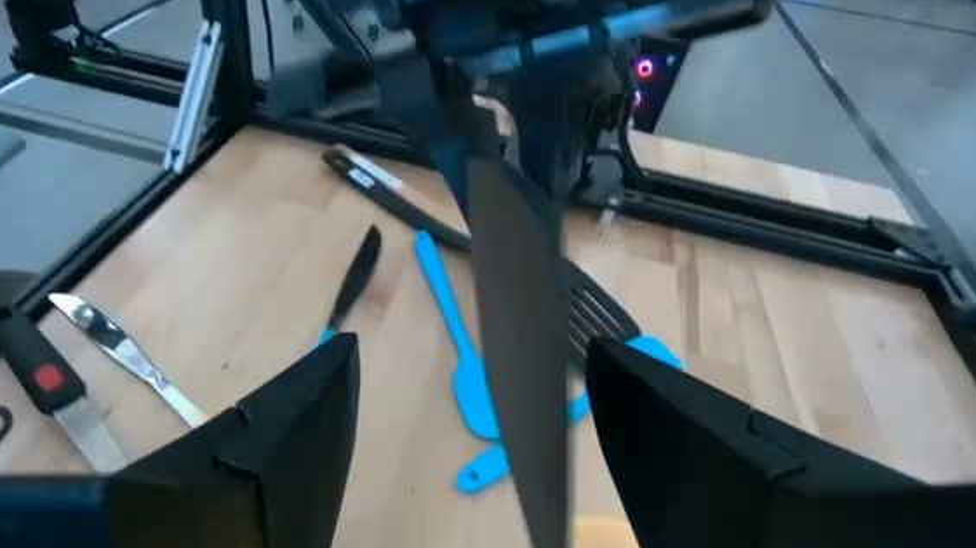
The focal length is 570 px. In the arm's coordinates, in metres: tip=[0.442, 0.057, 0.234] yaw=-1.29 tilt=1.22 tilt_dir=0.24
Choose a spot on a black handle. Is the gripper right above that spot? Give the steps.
Black handle: at (53, 383)
Where the gripper would land: below the image
Gap right in the image ≈ -0.216 m
Gap up in the image ≈ 0.136 m
Image right, in the arm's axes = (cos(yaw), sin(yaw)) = (cos(-1.29), sin(-1.29)) = (0.277, -0.961)
Image up, in the arm's axes = (-sin(yaw), cos(yaw)) = (0.961, 0.277)
Move = gap right × image right + gap up × image up = -0.216 × (0.277, -0.961) + 0.136 × (0.961, 0.277) = (0.071, 0.245) m
New position = tip + move = (0.442, 0.057) + (0.071, 0.245) = (0.513, 0.302) m
Length of the move = √(0.071² + 0.245²) = 0.255 m
Lined up (within 0.02 m)? 0.255 ≥ 0.02, so no
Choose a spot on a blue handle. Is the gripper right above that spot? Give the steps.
Blue handle: at (432, 265)
Where the gripper would land: below the image
Gap right in the image ≈ 0.015 m
Gap up in the image ≈ 0.291 m
Image right, in the arm's axes = (cos(yaw), sin(yaw)) = (cos(-1.29), sin(-1.29)) = (0.277, -0.961)
Image up, in the arm's axes = (-sin(yaw), cos(yaw)) = (0.961, 0.277)
Move = gap right × image right + gap up × image up = 0.015 × (0.277, -0.961) + 0.291 × (0.961, 0.277) = (0.284, 0.066) m
New position = tip + move = (0.442, 0.057) + (0.284, 0.066) = (0.726, 0.123) m
Length of the move = √(0.284² + 0.066²) = 0.292 m
Lined up (within 0.02 m)? 0.292 ≥ 0.02, so no
